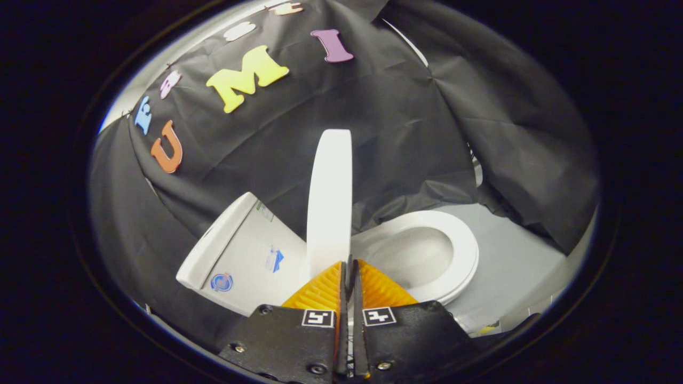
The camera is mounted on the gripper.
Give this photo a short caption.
Robot gripper facing a white toilet
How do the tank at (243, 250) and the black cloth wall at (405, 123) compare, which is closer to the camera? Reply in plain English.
Looks like the tank.
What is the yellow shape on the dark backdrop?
A letter M
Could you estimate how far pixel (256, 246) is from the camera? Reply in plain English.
Somewhere near 365 mm.
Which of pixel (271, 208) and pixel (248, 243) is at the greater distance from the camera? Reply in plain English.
Looks like pixel (271, 208).
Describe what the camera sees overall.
A fisheye view shows a white toilet with its lid raised, set in front of black sheeting. Colorful letters are stuck to the sheeting, and a gripper with orange fingers reaches in from the bottom edge.
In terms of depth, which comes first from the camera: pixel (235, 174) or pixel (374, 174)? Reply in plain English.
pixel (235, 174)
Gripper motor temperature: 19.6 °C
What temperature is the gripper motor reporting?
The gripper motor is reporting 19.6 °C.
